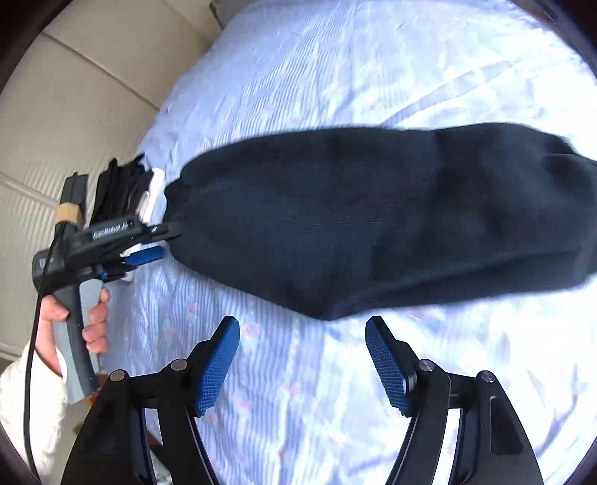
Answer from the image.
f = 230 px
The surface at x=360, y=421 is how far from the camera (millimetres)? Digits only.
154
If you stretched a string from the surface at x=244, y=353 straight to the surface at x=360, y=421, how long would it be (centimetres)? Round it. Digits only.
13
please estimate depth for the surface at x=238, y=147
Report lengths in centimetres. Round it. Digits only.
23
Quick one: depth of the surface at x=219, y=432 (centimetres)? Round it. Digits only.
21
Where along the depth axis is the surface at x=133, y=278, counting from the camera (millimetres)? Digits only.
377
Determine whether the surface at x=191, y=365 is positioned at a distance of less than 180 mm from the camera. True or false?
True
